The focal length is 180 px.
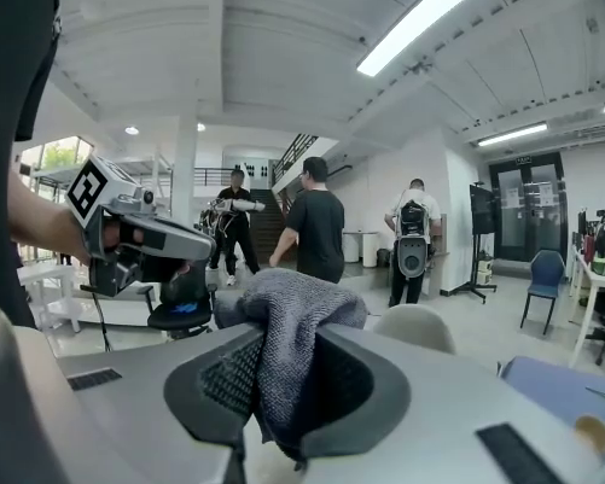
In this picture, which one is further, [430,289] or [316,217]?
[430,289]

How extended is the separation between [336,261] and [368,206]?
10.950 feet

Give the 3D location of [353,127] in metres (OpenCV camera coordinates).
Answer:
(0.861, -1.877, 2.648)

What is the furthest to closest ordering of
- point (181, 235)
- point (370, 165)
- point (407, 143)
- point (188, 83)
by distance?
point (370, 165)
point (407, 143)
point (188, 83)
point (181, 235)

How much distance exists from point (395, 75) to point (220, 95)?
214.4 centimetres

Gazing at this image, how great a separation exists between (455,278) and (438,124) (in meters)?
2.63

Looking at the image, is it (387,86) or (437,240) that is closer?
(387,86)

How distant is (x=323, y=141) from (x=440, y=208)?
254.6 centimetres

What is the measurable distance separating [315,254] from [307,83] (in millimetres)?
2106

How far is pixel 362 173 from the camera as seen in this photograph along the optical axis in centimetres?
435.9

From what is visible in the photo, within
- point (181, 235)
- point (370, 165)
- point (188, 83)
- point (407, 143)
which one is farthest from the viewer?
point (370, 165)

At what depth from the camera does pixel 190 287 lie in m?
1.56

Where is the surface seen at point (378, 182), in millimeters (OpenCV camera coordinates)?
(1749, -1330, 3899)

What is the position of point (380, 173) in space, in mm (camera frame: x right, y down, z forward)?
(1792, -1534, 3814)

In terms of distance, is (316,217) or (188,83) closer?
(316,217)

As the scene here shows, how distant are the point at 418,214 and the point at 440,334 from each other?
164.5 centimetres

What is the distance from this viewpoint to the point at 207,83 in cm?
162.1

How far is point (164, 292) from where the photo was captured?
1464mm

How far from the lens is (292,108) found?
232.3 centimetres

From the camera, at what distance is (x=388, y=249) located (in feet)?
12.47

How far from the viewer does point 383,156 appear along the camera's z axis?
368.1cm

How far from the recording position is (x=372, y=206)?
414.8cm

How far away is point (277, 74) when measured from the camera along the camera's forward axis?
1619 millimetres
